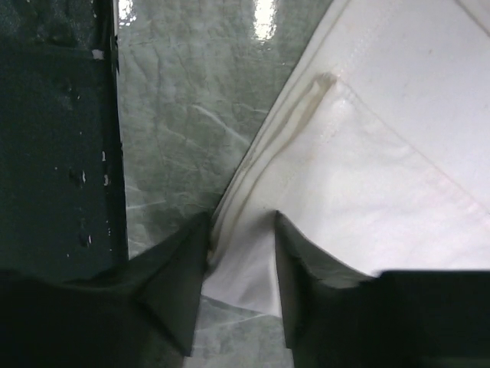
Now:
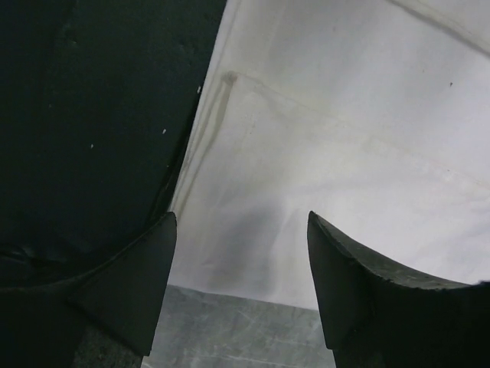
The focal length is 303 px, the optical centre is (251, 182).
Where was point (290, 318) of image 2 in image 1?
out of view
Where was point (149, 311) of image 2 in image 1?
on the gripper
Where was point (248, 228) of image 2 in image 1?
out of view
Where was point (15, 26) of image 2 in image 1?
out of view
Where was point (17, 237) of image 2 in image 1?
out of view
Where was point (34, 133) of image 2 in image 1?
out of view
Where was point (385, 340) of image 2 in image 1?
on the gripper
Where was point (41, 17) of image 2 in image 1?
out of view
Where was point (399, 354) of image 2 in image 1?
on the gripper
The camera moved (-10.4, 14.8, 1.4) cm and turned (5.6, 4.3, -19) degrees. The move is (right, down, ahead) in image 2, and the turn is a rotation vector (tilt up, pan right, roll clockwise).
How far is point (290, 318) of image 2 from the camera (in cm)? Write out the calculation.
Same point in image 1: out of view, so can't triangulate
Depth by eye ≈ 21.0 cm
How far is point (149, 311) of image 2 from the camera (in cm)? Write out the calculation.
Same point in image 1: it moves with the camera, so can't triangulate
Depth by eye ≈ 11.1 cm
